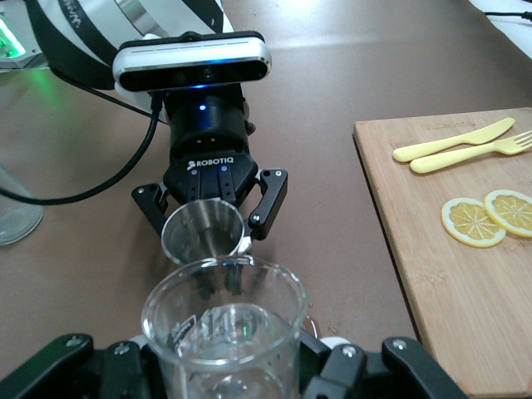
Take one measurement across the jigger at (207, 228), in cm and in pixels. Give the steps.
Actual size ≈ 5.3 cm
Edge pixels: (160, 237), (244, 222)
Size in pixels = √((244 - 160)² + (237 - 222)²) = 85 px
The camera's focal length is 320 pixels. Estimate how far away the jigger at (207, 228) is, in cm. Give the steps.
Depth = focal length · actual size / size in pixels = 320 · 5.3 / 85 = 20.0 cm
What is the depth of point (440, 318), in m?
0.261
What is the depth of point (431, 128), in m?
0.418
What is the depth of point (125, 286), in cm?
32.8
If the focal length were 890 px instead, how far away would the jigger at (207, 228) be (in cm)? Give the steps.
Depth = focal length · actual size / size in pixels = 890 · 5.3 / 85 = 55.5 cm
